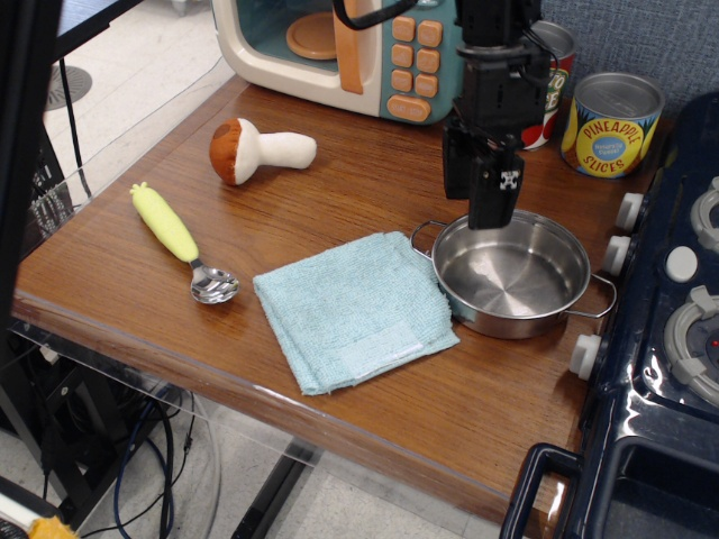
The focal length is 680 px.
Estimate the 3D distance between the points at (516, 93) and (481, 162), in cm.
4.9
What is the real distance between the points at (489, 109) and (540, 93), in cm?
3.4
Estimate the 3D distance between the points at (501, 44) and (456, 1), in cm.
3.8
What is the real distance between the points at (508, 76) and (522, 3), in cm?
4.2
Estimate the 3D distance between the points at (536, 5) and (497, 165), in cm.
9.9
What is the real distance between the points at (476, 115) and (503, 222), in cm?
7.1
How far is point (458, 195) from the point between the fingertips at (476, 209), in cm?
2.6
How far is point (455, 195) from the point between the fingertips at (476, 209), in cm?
2.7
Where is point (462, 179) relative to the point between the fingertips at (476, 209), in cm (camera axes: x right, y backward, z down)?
-0.8, -1.6, -2.3
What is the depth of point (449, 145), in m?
0.470
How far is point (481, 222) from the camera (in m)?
0.432
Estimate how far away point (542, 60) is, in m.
0.411
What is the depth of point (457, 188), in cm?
48.6
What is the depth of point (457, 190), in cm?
48.7
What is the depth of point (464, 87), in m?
0.433
